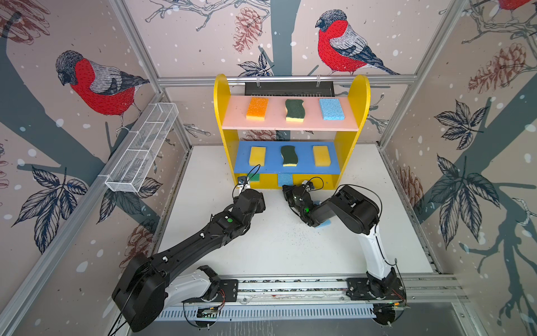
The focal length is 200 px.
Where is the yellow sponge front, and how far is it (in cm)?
(322, 157), 96.2 cm
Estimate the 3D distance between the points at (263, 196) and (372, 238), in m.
0.380
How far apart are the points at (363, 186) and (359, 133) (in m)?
0.234
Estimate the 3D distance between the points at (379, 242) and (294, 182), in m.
0.499
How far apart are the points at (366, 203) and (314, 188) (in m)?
0.361
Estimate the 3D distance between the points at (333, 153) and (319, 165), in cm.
10.4
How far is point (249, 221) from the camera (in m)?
0.644
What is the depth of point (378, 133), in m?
1.223
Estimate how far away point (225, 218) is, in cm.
59.7
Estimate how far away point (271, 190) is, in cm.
103.1
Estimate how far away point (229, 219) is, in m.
0.599
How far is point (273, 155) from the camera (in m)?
0.985
